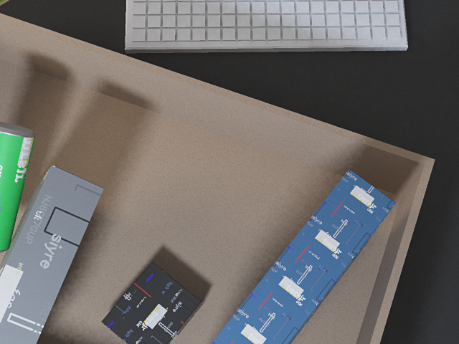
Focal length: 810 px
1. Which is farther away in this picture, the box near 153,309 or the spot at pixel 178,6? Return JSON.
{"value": "spot at pixel 178,6"}
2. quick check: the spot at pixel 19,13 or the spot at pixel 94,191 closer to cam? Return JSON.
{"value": "spot at pixel 94,191"}
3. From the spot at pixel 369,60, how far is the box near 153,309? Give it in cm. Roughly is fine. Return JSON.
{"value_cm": 42}
